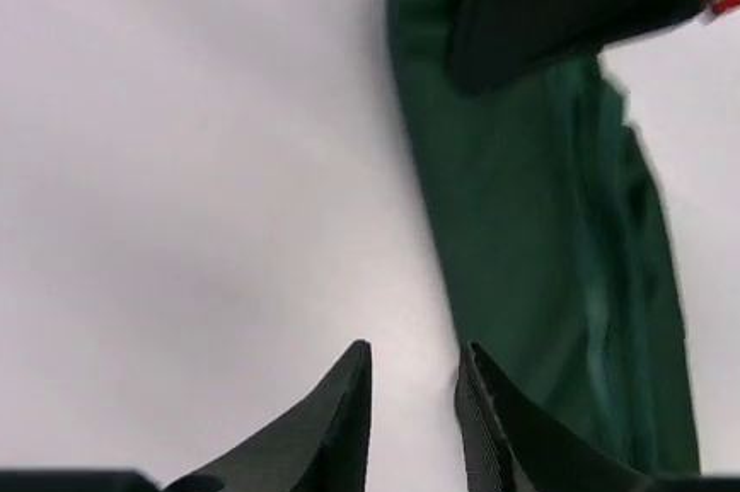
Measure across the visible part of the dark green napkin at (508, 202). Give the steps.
Real size ≈ 8.5 cm
Opposite edges: (431, 222), (646, 169)
Size in the image = sqrt((646 - 431)^2 + (222 - 169)^2) = 221 px
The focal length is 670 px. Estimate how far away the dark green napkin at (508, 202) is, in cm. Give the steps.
Depth = focal length * real size / size in the image = 670 * 8.5 / 221 = 25.8 cm
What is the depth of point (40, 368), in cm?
28.2
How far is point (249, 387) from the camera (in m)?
0.28
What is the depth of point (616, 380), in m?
0.28
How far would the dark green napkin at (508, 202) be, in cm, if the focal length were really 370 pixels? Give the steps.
Depth = focal length * real size / size in the image = 370 * 8.5 / 221 = 14.2 cm
